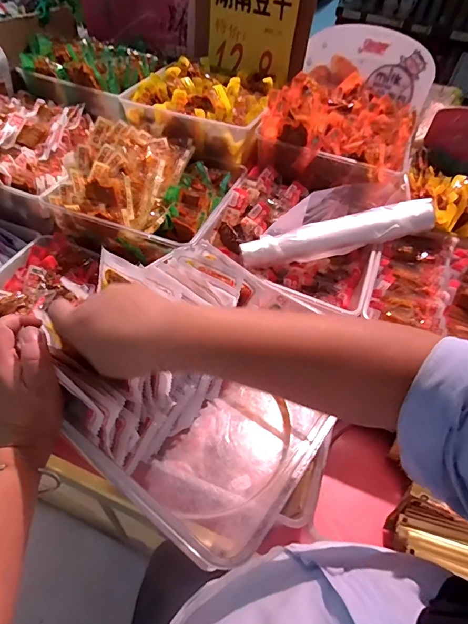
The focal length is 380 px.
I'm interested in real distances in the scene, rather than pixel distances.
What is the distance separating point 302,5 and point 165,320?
90.7cm

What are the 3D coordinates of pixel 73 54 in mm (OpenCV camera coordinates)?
(-371, -594, 887)

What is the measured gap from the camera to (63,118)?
800mm

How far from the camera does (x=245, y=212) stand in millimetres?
735

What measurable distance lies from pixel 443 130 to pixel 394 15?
1.864 m

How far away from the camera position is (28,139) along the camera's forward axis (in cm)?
78.3

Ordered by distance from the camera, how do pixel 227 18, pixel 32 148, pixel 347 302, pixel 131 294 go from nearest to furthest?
pixel 131 294 → pixel 347 302 → pixel 32 148 → pixel 227 18

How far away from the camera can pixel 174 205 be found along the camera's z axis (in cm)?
71.4

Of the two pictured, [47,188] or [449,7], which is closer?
[47,188]

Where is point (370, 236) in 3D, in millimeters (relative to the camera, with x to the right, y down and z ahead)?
(246, -136, 692)

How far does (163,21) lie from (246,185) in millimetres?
569

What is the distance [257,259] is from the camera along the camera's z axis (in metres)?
0.685

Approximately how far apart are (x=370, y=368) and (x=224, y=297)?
25.9 cm

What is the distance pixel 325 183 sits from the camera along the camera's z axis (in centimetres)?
79.9

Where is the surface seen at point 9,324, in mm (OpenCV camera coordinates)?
(-186, 10, 318)

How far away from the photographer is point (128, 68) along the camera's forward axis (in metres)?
0.889

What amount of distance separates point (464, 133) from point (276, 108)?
0.446 metres

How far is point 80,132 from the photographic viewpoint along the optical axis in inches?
34.02

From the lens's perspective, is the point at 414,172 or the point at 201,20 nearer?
the point at 414,172

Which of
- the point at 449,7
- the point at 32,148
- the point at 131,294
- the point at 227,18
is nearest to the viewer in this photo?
the point at 131,294

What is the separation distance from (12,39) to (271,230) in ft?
2.548

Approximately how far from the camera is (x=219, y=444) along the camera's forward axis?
50.9 centimetres

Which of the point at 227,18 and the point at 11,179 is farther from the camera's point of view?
the point at 227,18
